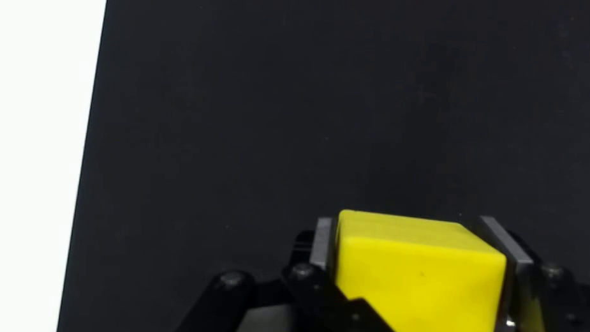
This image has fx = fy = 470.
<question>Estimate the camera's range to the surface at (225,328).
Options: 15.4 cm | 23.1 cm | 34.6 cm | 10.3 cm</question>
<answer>10.3 cm</answer>
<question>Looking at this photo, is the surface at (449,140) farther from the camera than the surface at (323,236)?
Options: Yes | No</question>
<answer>Yes</answer>
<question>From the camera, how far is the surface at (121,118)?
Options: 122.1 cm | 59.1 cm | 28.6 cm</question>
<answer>28.6 cm</answer>
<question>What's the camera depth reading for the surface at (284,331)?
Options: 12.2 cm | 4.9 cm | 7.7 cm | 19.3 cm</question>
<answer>12.2 cm</answer>
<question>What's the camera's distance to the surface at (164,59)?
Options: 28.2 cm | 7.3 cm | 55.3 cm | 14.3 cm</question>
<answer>28.2 cm</answer>
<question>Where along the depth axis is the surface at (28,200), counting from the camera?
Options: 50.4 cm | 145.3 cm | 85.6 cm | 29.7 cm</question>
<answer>29.7 cm</answer>
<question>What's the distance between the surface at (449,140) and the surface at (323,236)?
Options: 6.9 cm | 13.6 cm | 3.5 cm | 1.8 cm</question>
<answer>13.6 cm</answer>
